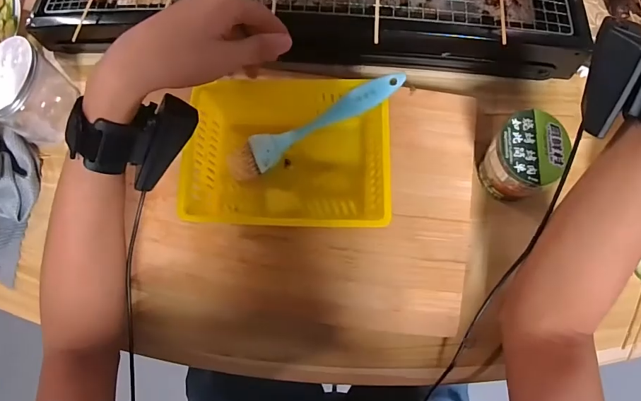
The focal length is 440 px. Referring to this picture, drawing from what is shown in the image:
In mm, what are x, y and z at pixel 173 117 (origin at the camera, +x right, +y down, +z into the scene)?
(-103, -54, 286)

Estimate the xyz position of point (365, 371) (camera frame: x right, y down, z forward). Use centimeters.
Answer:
(3.4, 14.9, 35.5)

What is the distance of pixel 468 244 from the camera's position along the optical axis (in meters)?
0.358

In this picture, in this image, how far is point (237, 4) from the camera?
0.266 meters

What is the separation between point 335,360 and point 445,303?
10.4 cm

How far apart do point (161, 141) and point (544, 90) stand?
0.363 meters

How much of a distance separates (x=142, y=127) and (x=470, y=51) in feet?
1.015

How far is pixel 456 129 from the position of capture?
14.48 inches

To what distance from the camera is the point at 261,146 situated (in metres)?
0.353

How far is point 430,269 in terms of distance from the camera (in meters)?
0.351

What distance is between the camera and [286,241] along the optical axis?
0.360 m

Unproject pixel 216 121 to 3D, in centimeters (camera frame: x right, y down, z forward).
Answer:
(-9.3, -6.7, 37.6)

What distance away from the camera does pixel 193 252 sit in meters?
0.360

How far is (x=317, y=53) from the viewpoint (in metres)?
0.411

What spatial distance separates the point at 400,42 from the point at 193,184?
24.1 cm

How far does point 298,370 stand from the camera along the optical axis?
0.360m
